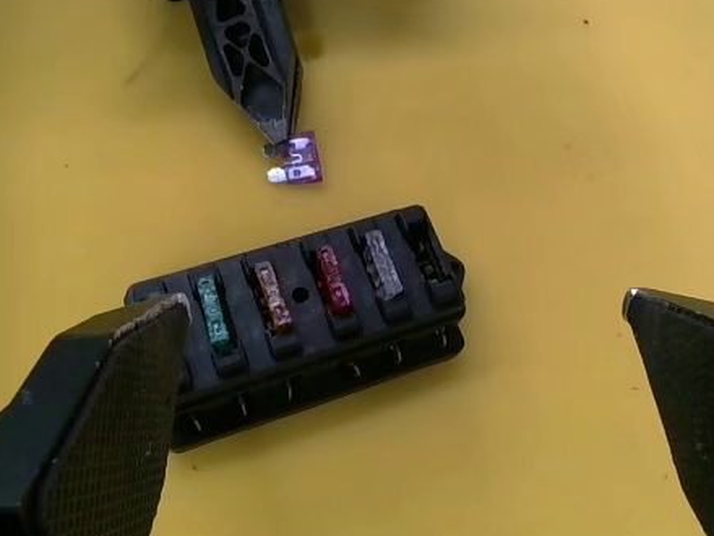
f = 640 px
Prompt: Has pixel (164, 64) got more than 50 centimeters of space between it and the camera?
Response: no

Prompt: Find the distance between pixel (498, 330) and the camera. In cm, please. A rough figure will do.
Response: The camera is 20 centimeters from pixel (498, 330).

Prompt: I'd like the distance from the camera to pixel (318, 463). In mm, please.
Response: Somewhere near 183 millimeters.

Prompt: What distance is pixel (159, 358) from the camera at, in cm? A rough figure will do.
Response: Maybe 9 centimeters.

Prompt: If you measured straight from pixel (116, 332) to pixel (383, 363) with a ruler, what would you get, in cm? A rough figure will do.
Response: The distance is about 12 centimeters.

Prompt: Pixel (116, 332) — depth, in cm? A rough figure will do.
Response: Roughly 8 centimeters.

